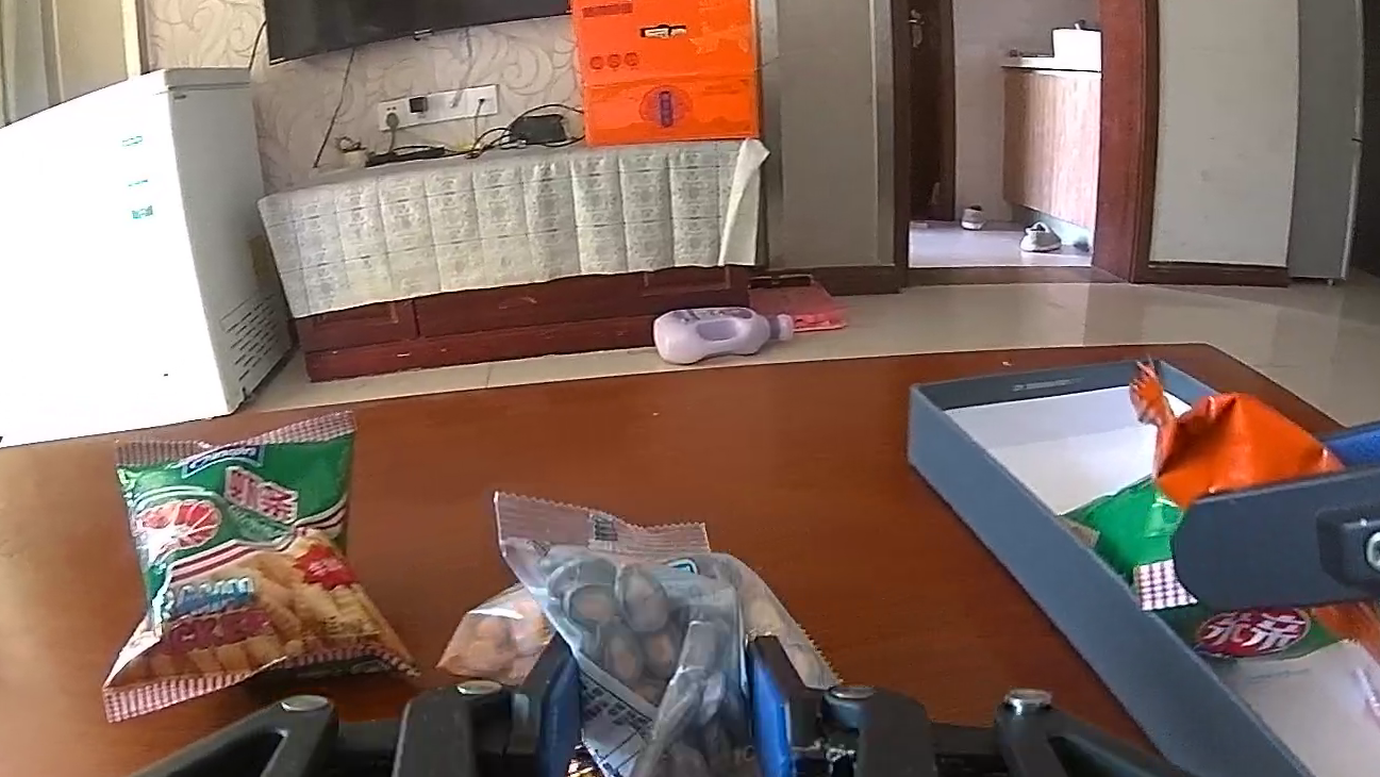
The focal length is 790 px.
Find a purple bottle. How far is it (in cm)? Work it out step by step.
Pixel: (690, 335)
Edge pixels: (654, 341), (792, 321)
Span in pixels = sqrt((792 - 654)^2 + (341 - 321)^2) = 139 px
Actual span: about 34.9 cm
Distance = focal length * actual span / span in pixels = 790 * 34.9 / 139 = 198.4 cm
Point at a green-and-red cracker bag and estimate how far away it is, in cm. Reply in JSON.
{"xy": [252, 585], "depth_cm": 23.8}
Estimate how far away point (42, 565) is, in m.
0.346
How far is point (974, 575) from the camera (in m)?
0.310
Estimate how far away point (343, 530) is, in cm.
30.9
